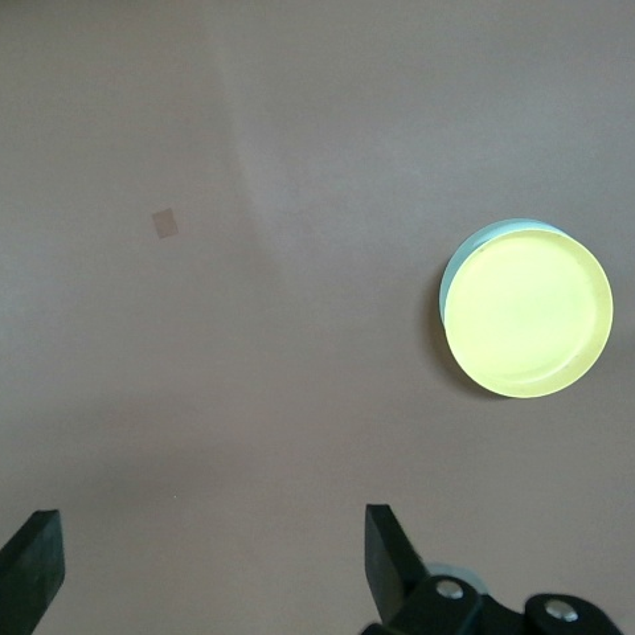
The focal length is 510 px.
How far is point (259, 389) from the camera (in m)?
0.593
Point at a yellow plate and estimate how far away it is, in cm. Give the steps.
Pixel: (528, 307)
Edges: (449, 340), (608, 286)
Size in the image = √((608 - 449)² + (340 - 286)²) = 168 px
Actual size ≈ 18.4 cm
Distance from the camera = focal length · actual size / size in the image = 510 · 18.4 / 168 = 55.9 cm
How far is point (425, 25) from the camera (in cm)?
56.0
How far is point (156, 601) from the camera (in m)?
0.614
